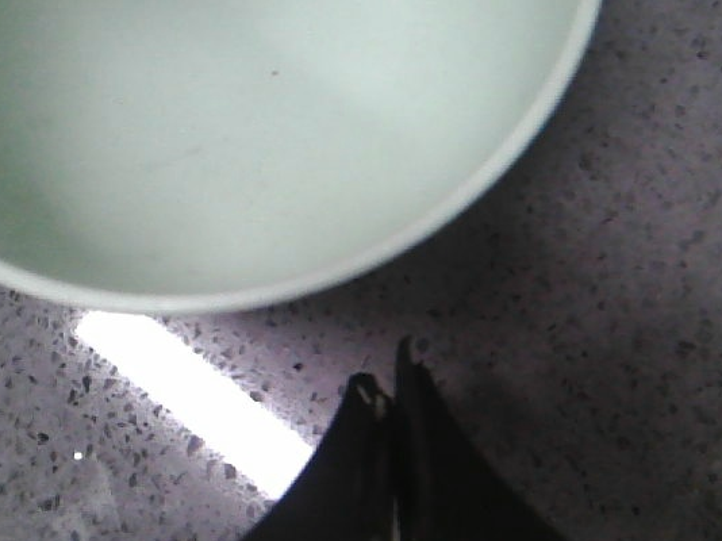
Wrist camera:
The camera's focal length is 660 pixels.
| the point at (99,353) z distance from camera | 15 cm |
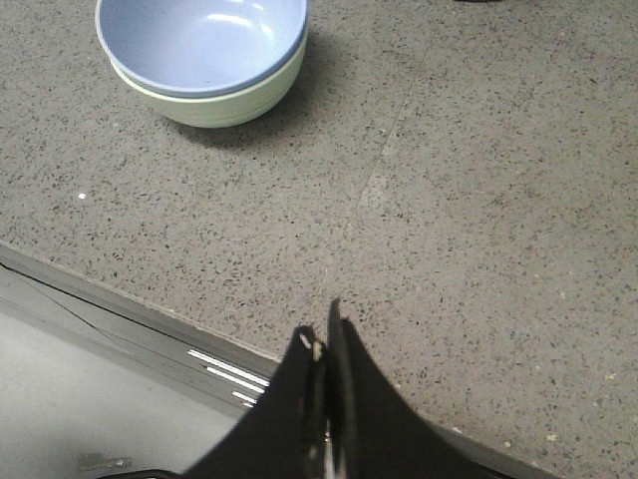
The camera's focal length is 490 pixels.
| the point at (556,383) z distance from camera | 26 cm |
